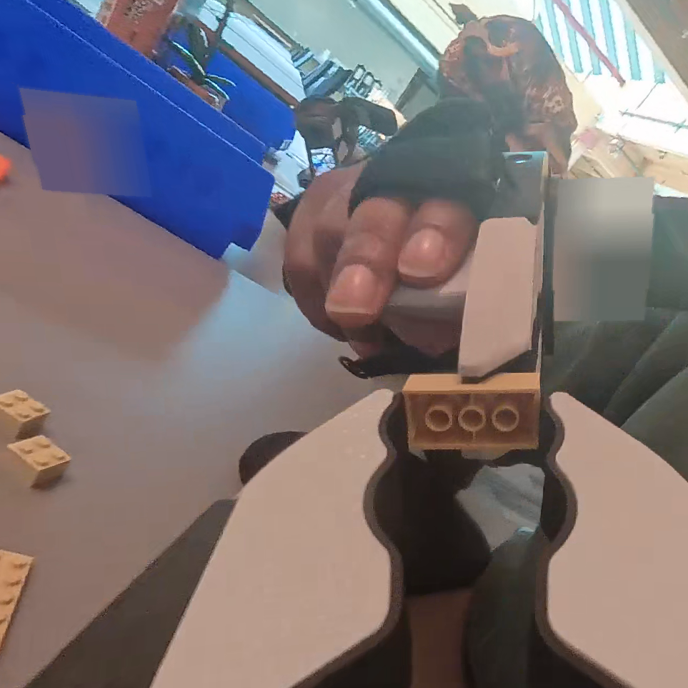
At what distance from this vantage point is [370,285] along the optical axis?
16.7cm

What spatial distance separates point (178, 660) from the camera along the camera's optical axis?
0.224ft

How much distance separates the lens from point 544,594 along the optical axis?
0.224 ft

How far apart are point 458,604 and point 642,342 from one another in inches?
8.66

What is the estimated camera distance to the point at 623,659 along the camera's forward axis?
0.057 metres

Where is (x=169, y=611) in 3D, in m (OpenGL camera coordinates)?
(-0.021, -0.035, -0.076)

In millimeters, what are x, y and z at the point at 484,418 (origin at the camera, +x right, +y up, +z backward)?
(33, -18, -129)

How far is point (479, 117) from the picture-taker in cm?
20.0

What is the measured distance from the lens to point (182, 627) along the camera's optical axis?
2.86 inches

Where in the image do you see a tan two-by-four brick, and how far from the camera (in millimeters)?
(469, 419), 132 millimeters

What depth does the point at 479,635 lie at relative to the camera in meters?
0.304

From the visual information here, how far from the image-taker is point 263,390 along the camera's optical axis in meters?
0.448
